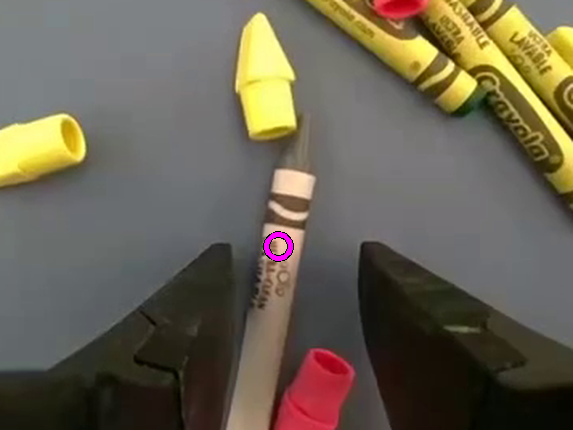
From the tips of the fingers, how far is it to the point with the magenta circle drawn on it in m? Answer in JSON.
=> {"result_m": 0.01}
